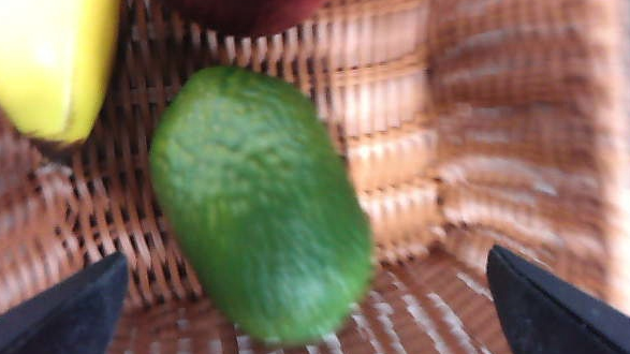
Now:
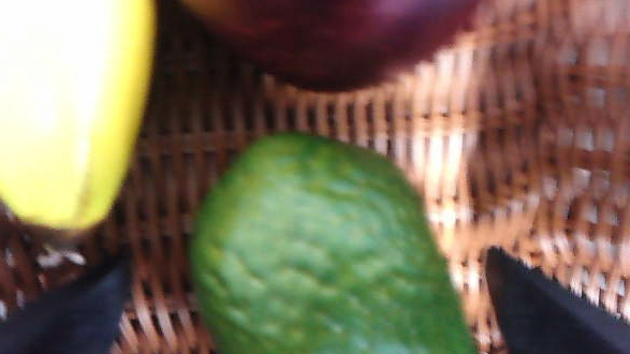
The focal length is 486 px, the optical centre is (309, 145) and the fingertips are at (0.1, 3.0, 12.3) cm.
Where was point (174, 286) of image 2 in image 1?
[146, 211]
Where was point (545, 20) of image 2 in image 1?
out of view
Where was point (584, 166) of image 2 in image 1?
[465, 101]
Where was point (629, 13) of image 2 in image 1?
out of view
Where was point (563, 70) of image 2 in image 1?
[444, 27]
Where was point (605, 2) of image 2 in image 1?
out of view
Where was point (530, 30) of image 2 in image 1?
out of view
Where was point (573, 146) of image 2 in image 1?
[455, 86]
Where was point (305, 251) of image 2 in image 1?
[221, 131]
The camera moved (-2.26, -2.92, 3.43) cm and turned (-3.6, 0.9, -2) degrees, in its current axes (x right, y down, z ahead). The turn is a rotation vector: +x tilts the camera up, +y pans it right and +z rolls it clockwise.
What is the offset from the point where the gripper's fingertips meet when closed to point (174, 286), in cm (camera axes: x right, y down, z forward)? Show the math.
In image 1: (146, 211)
Lens distortion: small
Corrected for the turn = (146, 211) rotated by (3.6, -0.9, 2) degrees = (137, 175)
Disparity in y = 175 − 286 = -111 px
Pixels from centre = 175 − 145 = 30 px
Depth = (focal length × move down − pixels from centre × move ahead) / disparity = (486 × (-2.92) − 30 × 3.43) / (-111) = (-1419.12 − 102.9) / (-111) = -1522.02 / (-111) = 13.7 cm
Right of the camera = (x − centre x) × depth / focal length = (174 − 309) × 13.7 / 486 = -3.8 cm
Down from the camera = (y − centre y) × depth / focal length = (286 − 145) × 13.7 / 486 = 4.0 cm
From the fingertips = (right, down, depth) − fingertips = (-3.8, 4.0, 13.7) − (0.1, 3.0, 12.3) = (-3.9, 1.0, 1.4) cm
Would closing now pinch that exact spot? maybe
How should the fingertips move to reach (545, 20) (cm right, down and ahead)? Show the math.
In image 1: out of view, so can't triangulate
Estimated depth ≈ 12.8 cm
Right of the camera = (x − centre x) × depth / focal length = (545 − 309) × 12.8 / 486 = 6.2 cm
Down from the camera = (y − centre y) × depth / focal length = (20 − 145) × 12.8 / 486 = -3.3 cm
From the fingertips = (right, down, depth) − fingertips = (6.2, -3.3, 12.8) − (0.1, 3.0, 12.3) = (6.1, -6.3, 0.5) cm
Would closing now pinch that exact spot? no
